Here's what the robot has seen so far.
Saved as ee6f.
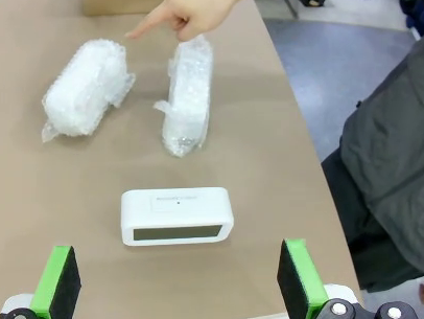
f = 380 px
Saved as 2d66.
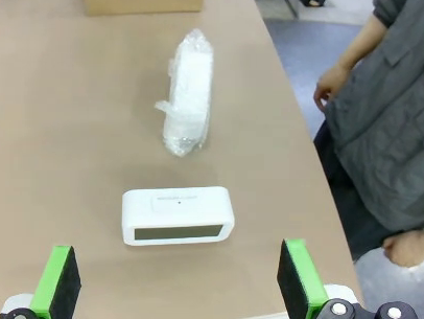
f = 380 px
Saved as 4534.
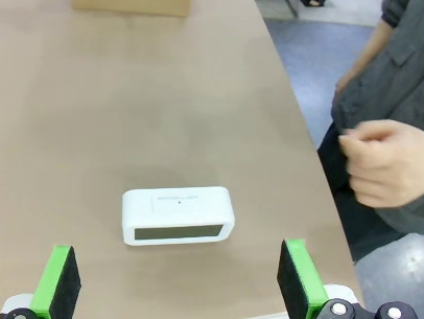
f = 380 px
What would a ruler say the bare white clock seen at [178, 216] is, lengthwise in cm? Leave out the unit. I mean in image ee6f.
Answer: 13.1
